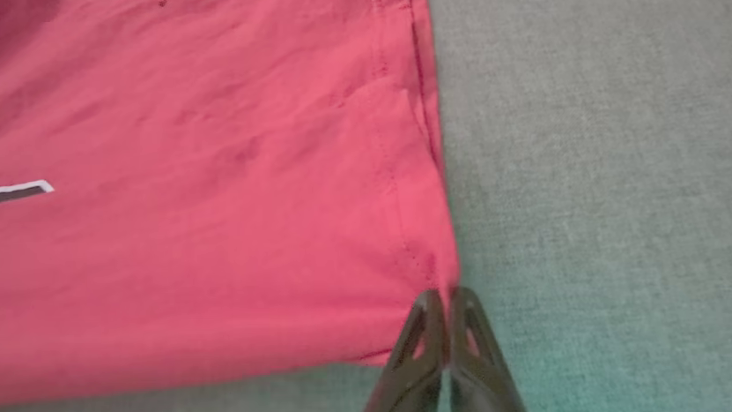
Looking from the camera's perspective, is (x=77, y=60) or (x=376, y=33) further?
(x=77, y=60)

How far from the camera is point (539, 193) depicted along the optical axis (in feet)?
0.463

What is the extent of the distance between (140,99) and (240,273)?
0.332ft

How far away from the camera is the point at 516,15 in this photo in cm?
19.1

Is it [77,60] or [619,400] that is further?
[77,60]

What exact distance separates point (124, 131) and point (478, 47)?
145 mm

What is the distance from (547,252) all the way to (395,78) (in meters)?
0.086

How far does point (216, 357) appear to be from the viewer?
0.426 ft

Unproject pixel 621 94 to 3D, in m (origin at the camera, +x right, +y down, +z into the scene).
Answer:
(0.095, -0.042, 0.156)

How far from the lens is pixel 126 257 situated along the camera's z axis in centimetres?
15.6

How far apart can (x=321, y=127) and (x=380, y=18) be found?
0.061 metres

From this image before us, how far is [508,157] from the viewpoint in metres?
0.151

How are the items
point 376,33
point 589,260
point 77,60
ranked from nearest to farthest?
point 589,260 < point 376,33 < point 77,60

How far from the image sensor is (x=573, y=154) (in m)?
0.146

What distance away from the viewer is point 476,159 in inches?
6.03

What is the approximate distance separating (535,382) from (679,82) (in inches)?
5.03

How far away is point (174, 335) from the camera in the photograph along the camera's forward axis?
13.5 centimetres

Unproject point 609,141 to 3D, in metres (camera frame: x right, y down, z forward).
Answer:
(0.085, -0.023, 0.146)

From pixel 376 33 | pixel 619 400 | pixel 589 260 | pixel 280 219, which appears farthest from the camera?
pixel 376 33

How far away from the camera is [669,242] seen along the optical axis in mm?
123

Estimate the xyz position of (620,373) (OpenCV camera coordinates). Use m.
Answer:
(0.072, 0.047, 0.108)

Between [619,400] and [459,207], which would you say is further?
[459,207]

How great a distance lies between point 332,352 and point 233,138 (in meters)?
0.093
